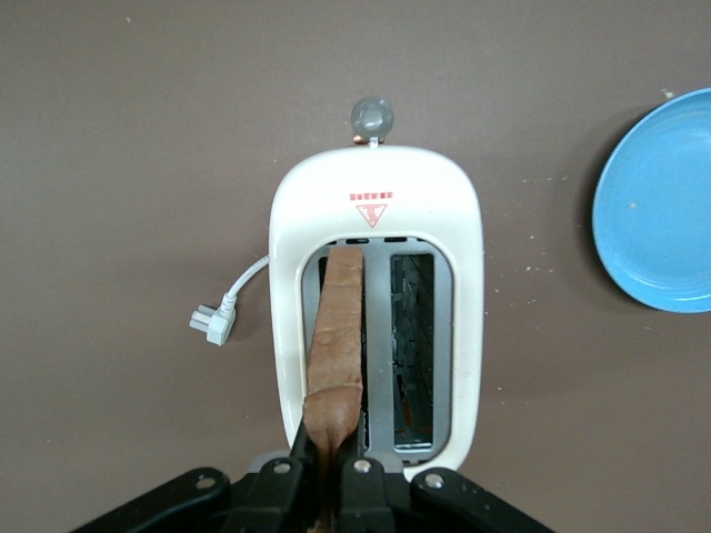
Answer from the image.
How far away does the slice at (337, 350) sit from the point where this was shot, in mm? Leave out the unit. 163
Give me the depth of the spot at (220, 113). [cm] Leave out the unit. 38.1
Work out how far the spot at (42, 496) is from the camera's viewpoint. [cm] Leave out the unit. 46.5
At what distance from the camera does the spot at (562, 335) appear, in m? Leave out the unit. 0.429
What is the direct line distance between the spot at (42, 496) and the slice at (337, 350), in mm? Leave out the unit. 501
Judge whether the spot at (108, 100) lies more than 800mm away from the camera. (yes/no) No.
